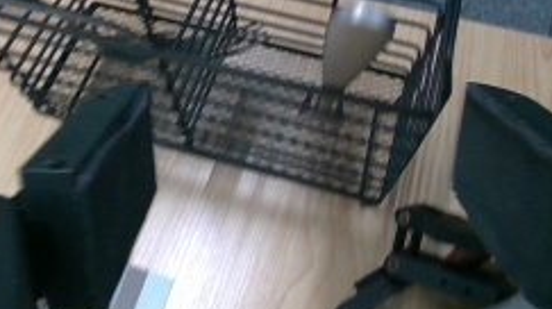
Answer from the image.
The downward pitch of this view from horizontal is 68°.
